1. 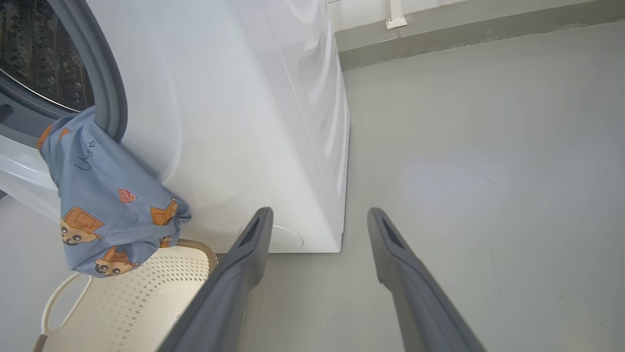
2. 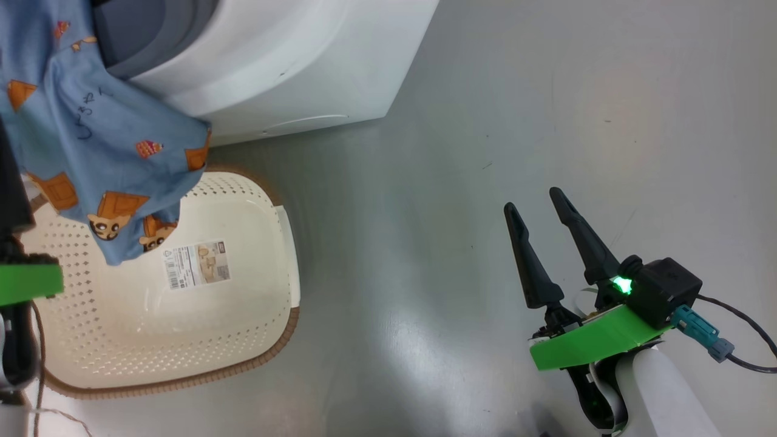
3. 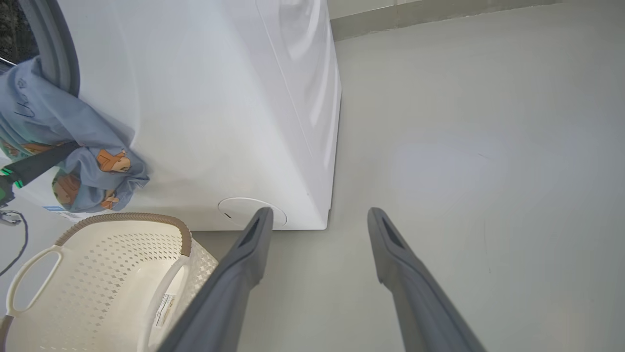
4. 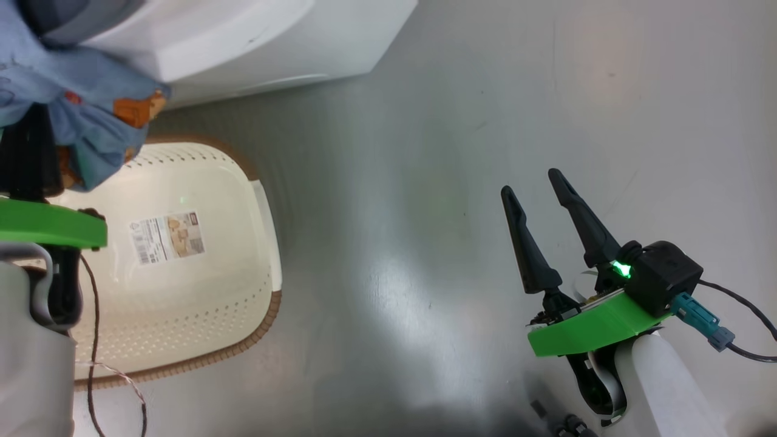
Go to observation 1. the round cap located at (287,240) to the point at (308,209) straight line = 4 inches
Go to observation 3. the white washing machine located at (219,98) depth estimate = 8 inches
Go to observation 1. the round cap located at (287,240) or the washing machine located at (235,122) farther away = the round cap
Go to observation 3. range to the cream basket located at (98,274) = 17 inches
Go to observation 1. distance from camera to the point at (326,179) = 14 inches
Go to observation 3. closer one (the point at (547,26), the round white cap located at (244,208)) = the round white cap located at (244,208)
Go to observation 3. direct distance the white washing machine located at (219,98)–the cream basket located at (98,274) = 18 inches
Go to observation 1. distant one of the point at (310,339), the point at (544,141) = the point at (544,141)
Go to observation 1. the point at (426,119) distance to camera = 23 inches
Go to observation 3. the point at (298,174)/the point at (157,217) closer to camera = the point at (298,174)
